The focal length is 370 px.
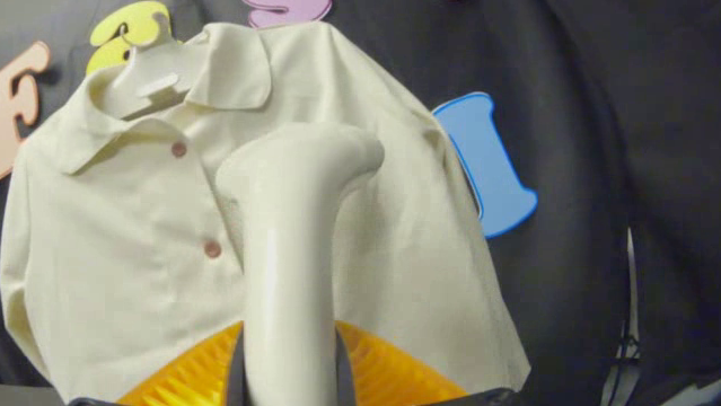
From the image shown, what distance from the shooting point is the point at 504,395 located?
8.0cm

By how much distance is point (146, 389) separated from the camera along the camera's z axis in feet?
0.27

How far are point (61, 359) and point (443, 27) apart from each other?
96.0 centimetres

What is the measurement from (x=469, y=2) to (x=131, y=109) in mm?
877

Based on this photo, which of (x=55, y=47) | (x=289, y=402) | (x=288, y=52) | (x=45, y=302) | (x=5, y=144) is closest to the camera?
(x=289, y=402)

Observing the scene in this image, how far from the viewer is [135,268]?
0.827 feet

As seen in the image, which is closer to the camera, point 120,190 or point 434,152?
point 120,190

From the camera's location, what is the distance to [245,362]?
11.2 cm

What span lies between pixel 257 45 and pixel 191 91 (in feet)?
0.30

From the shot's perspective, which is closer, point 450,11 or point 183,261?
point 183,261

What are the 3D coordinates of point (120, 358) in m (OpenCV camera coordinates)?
(-0.183, 0.153, 0.229)

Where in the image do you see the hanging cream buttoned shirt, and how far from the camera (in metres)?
[116, 239], 0.255 metres

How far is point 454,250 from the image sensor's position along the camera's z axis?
0.970 feet

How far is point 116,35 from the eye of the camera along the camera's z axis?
0.63 m

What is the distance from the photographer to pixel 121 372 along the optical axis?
0.738ft

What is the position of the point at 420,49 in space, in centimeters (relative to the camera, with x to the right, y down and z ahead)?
(14.4, -38.0, 74.2)

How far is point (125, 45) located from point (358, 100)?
2.161ft

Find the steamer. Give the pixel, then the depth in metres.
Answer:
(292,273), 0.128 metres

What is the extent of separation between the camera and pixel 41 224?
24.6 cm
